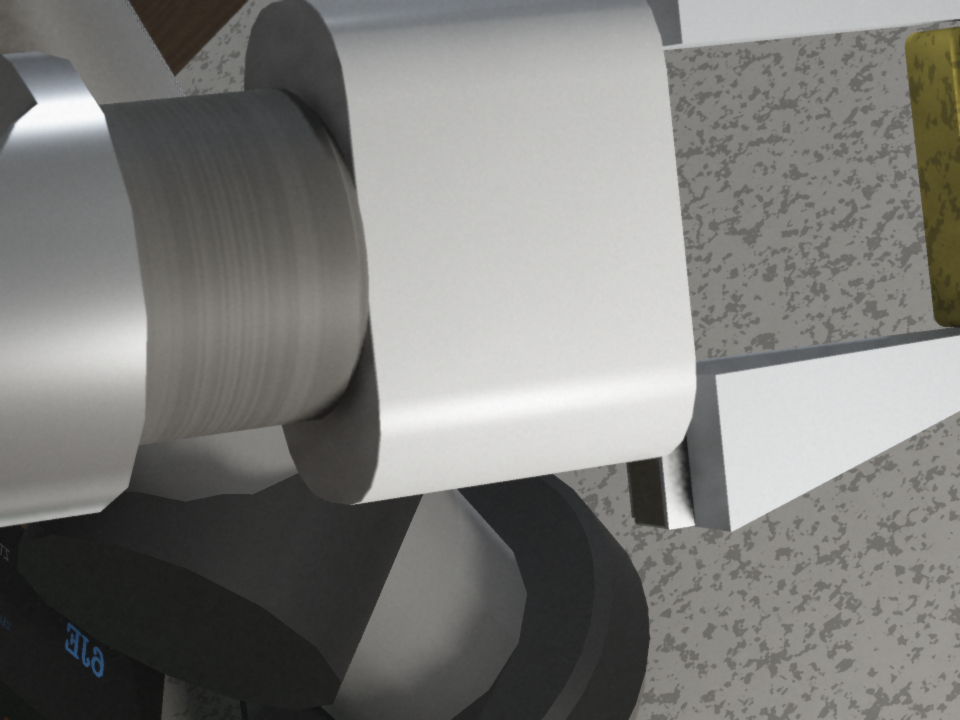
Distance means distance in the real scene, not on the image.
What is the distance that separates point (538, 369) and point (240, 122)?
0.065 metres

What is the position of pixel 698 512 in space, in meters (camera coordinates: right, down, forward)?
(0.038, 0.027, 0.561)

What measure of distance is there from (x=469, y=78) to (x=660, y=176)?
0.039m

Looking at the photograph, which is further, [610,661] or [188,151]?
[610,661]

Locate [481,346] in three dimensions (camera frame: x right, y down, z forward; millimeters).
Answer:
(0, -2, 525)

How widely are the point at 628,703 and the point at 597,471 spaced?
9.4 centimetres

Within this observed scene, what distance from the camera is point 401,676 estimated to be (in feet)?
3.040

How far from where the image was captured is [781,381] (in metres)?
0.556

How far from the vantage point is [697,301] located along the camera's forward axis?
1.041m

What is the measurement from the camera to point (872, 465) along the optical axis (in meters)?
0.972

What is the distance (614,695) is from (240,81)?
0.355 meters

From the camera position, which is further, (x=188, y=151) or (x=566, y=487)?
(x=566, y=487)

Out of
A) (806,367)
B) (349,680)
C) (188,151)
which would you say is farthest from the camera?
(349,680)

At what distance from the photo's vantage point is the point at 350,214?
0.510 metres

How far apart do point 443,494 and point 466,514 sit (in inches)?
0.66

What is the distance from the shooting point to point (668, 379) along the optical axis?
54.0 centimetres

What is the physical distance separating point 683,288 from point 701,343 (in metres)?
0.491

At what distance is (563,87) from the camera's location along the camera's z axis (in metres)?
0.530

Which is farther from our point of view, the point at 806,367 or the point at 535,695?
the point at 535,695

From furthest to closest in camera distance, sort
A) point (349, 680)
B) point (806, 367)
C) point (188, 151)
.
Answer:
point (349, 680) → point (806, 367) → point (188, 151)

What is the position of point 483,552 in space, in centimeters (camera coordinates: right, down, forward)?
(0.1, 5.7, 93.9)

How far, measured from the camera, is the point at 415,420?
521mm

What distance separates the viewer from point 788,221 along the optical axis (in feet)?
3.417
